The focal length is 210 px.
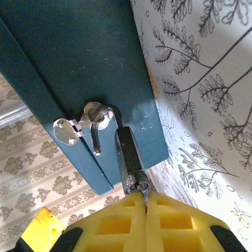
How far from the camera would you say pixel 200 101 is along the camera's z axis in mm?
80

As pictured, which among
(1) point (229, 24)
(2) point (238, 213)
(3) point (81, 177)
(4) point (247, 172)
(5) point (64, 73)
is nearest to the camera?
(1) point (229, 24)

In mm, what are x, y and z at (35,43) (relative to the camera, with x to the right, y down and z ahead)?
(-44, -40, 103)

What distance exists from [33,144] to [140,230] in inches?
32.07

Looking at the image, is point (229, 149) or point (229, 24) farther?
point (229, 149)

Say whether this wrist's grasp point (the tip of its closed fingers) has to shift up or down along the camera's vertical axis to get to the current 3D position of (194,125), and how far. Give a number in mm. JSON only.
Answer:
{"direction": "up", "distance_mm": 36}

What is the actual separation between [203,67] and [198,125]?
0.033 m

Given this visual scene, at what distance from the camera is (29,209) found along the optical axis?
2.397 ft

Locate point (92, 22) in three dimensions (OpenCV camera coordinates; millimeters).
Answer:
(-17, -53, 106)

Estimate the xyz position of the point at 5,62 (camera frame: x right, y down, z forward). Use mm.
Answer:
(-58, -31, 103)

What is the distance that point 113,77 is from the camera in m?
0.126

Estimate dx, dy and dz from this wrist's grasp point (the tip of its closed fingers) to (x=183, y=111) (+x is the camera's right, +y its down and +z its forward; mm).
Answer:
(20, -43, 10)

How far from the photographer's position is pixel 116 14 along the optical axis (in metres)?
0.107

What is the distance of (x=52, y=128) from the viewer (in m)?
0.131

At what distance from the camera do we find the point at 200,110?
8.3 centimetres

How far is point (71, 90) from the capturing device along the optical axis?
0.122 m

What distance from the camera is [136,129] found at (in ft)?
0.516

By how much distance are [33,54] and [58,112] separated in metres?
0.035

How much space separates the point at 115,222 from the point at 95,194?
2.271ft

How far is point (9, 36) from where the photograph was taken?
0.098 metres

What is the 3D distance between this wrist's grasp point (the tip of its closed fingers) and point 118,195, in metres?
0.657

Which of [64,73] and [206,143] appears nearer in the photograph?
[206,143]

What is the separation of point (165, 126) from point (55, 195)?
689 millimetres

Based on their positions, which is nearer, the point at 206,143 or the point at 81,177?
the point at 206,143

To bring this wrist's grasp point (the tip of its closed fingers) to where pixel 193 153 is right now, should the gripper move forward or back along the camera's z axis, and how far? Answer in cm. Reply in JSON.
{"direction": "forward", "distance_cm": 2.5}

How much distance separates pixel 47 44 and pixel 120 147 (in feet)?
0.208

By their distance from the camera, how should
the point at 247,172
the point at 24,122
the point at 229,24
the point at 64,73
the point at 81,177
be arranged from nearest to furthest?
the point at 229,24
the point at 247,172
the point at 64,73
the point at 81,177
the point at 24,122
